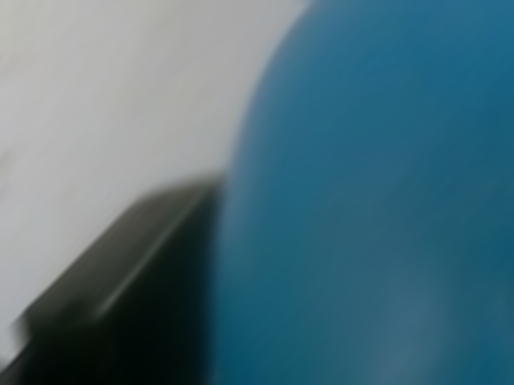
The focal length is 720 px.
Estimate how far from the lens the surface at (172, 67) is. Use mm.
220 mm
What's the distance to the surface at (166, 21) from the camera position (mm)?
216 mm
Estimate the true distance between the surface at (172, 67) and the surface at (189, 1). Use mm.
20 mm
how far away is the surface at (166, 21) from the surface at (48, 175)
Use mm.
64 mm
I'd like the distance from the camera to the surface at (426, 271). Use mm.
68 mm
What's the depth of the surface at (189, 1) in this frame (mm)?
213 mm
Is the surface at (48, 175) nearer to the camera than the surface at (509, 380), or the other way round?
the surface at (509, 380)
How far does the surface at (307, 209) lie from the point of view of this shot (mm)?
76 mm
